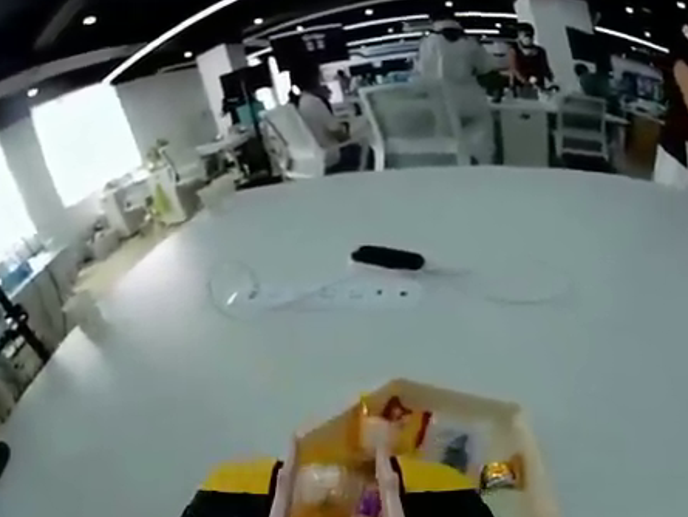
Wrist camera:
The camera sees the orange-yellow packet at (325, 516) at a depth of 7.4 inches.
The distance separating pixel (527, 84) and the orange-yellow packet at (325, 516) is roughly 151.7 inches.
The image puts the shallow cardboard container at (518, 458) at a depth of 7.8 inches.
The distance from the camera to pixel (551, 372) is 10.7 inches.
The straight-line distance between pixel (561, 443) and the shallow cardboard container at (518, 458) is 2.1 inches.
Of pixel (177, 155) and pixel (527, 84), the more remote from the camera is pixel (177, 155).
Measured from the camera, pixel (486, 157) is 69.1 inches away.
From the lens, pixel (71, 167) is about 132.2 inches away.
